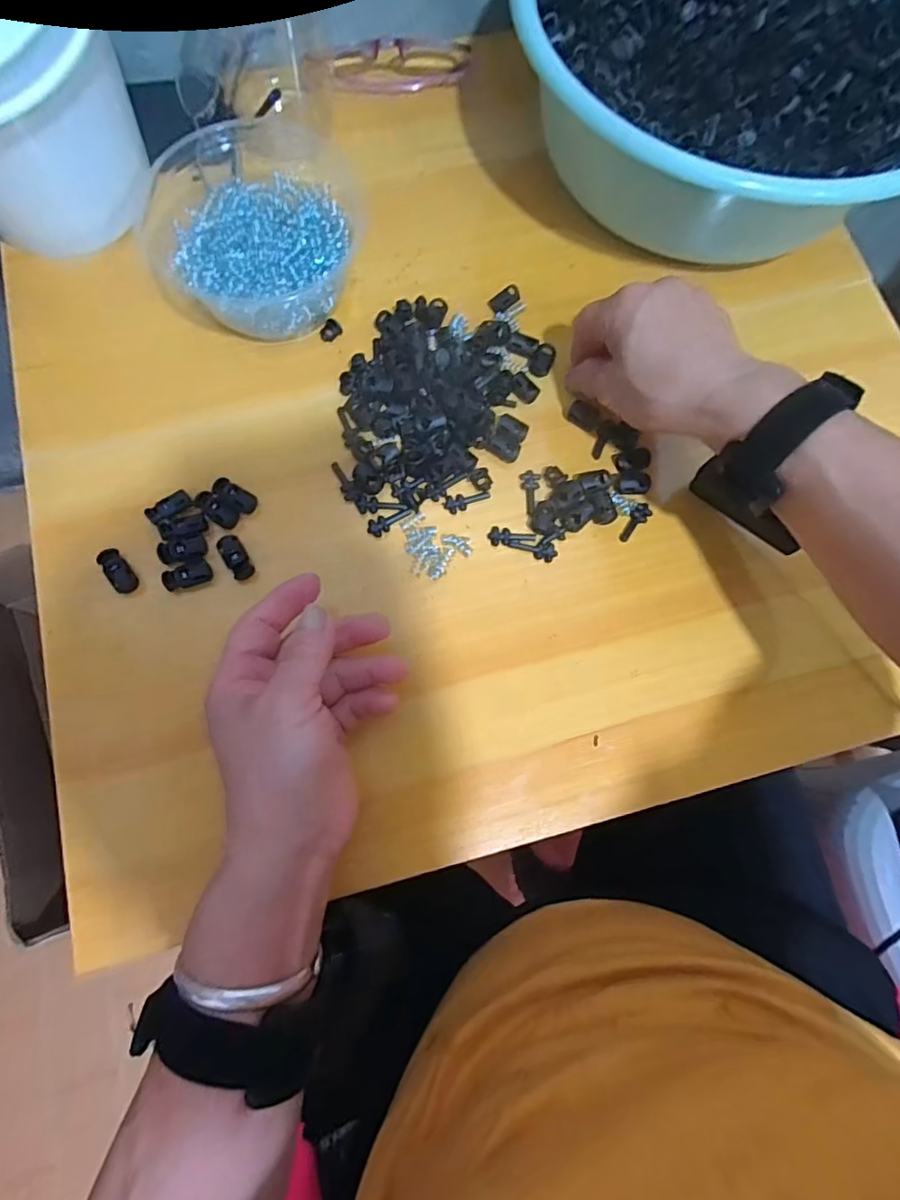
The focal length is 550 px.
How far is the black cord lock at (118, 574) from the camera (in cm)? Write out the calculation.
Edge pixels: (103, 549), (133, 593)
Real size ≈ 3.2 cm
Size in the image = √((133 − 103)² + (593 − 549)²) = 53 px
Distance = focal length × real size / size in the image = 550 × 3.2 / 53 = 33.2 cm
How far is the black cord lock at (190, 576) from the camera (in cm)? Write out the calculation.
Edge pixels: (162, 584), (212, 568)
Real size ≈ 3.1 cm
Size in the image = √((212 − 162)² + (584 − 568)²) = 52 px
Distance = focal length × real size / size in the image = 550 × 3.1 / 52 = 32.8 cm
